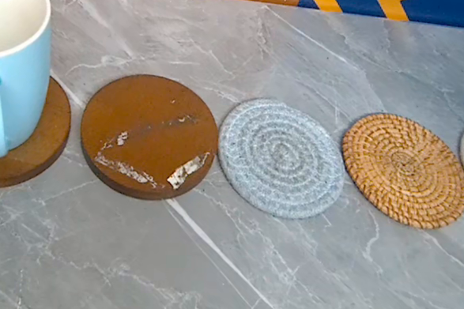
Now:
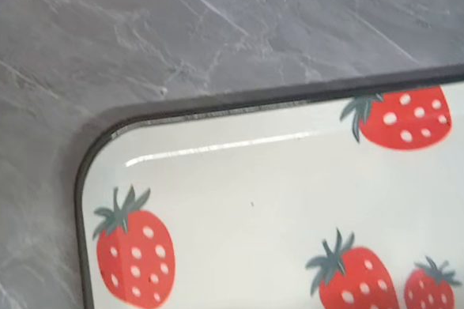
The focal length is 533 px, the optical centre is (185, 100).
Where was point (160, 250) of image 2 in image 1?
out of view
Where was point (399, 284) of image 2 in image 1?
out of view
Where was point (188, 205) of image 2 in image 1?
out of view
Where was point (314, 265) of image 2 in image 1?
out of view
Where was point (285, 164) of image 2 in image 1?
out of view
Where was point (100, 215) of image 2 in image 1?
out of view
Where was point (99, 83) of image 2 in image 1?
out of view
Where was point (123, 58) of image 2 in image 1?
out of view
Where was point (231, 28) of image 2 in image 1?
out of view
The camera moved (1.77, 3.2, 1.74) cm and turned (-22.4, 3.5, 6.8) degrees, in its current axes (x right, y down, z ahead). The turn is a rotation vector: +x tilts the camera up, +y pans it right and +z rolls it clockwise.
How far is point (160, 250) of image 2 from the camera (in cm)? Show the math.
Match in image 1: out of view, so can't triangulate
Estimated depth ≈ 30.4 cm
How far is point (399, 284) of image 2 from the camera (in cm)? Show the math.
Match in image 1: out of view, so can't triangulate
Estimated depth ≈ 32.1 cm
